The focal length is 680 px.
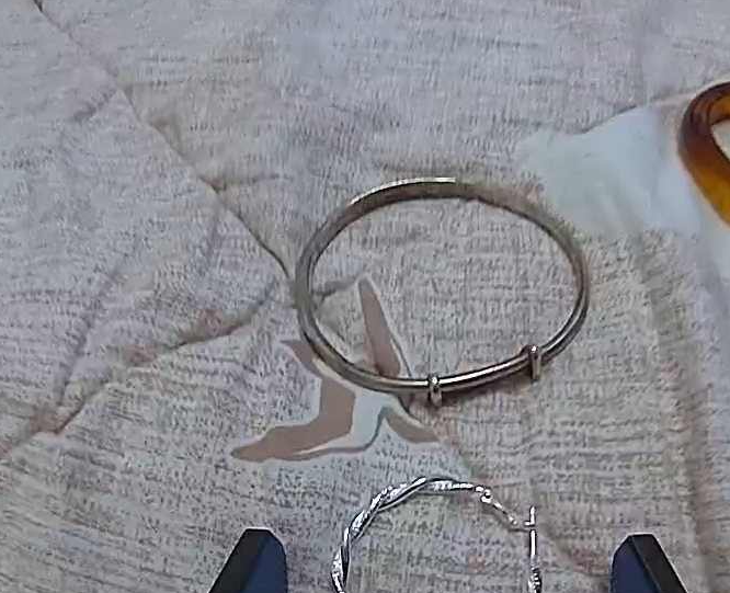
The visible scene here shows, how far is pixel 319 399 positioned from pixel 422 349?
2.5 centimetres

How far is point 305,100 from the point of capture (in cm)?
20.0

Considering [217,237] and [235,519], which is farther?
[217,237]

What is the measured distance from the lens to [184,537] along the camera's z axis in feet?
0.393

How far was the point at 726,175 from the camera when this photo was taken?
170 millimetres

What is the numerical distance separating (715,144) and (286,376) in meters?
0.139

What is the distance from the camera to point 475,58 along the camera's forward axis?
8.33 inches

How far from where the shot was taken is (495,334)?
0.147 m

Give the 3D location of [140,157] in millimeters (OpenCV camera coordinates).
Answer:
(-65, -41, 186)

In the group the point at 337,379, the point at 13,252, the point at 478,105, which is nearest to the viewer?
the point at 337,379

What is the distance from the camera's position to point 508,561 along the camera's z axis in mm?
117

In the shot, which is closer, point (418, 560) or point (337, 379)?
point (418, 560)

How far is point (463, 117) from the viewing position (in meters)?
0.193

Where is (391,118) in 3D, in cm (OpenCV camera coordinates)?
(0.7, -5.2, 19.3)

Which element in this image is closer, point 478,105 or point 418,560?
point 418,560

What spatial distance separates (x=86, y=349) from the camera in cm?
14.3

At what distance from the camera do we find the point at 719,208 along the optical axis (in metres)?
0.167

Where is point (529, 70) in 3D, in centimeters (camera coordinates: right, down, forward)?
(5.2, -7.5, 20.8)

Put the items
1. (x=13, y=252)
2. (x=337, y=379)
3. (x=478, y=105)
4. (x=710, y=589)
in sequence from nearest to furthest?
(x=710, y=589) < (x=337, y=379) < (x=13, y=252) < (x=478, y=105)

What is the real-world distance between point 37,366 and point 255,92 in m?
0.108

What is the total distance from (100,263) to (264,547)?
0.286ft

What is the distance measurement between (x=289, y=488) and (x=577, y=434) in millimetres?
59

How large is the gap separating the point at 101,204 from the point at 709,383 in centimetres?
15.9
